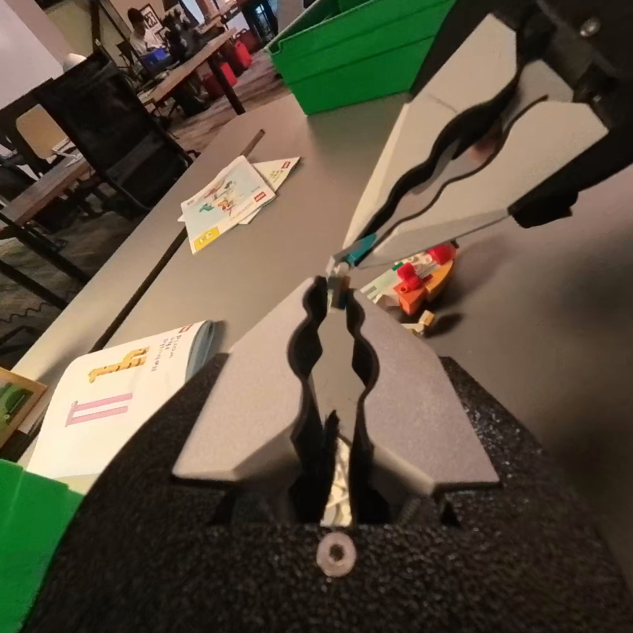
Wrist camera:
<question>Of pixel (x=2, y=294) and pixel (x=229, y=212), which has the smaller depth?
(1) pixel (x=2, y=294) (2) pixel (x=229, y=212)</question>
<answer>2</answer>
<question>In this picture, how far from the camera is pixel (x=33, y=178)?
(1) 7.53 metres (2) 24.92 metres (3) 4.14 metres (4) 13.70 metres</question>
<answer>3</answer>
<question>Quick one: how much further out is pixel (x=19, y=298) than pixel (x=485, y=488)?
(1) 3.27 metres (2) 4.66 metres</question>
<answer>1</answer>
